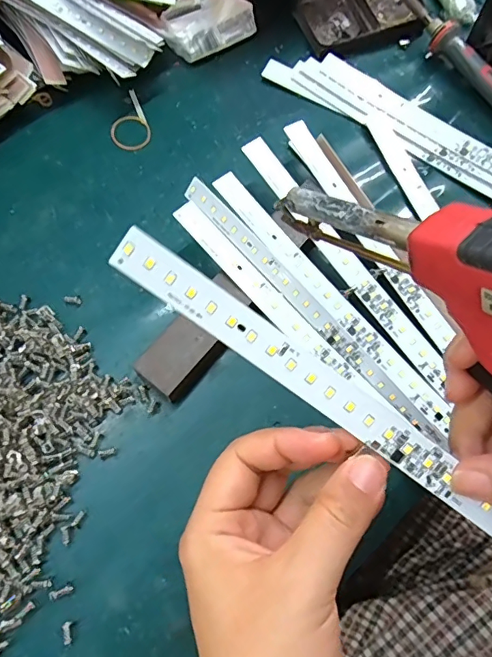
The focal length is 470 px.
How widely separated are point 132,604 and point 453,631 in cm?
19.6

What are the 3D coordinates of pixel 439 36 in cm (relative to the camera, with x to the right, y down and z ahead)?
(16.8, -25.3, 41.4)

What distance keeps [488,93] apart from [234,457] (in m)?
0.381

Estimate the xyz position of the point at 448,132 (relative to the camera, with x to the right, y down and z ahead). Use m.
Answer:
(0.163, -0.158, 0.385)

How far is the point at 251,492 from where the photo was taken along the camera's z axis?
20.7 cm

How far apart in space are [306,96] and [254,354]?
0.306 meters

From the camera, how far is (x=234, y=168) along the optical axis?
1.248 feet

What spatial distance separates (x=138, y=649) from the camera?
258 mm

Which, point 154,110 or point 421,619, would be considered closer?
point 421,619

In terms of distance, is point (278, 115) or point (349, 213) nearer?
point (349, 213)

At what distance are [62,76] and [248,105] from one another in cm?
15.8

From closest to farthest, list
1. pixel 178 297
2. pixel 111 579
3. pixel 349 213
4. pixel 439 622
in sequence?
pixel 178 297 → pixel 349 213 → pixel 111 579 → pixel 439 622

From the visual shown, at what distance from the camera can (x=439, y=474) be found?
0.200 meters

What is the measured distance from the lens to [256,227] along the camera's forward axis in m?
0.333

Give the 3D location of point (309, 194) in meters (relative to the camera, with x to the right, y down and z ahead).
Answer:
(0.032, -0.067, 0.238)

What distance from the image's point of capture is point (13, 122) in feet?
1.273

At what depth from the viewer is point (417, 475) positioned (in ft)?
0.656

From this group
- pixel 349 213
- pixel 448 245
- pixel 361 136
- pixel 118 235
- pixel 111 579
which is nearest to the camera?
pixel 448 245

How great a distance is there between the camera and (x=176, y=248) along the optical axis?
35.2 centimetres

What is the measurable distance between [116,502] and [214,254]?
169 millimetres

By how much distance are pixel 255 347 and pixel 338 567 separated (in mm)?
86

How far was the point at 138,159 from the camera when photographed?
383 millimetres

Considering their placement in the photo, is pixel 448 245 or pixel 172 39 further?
pixel 172 39
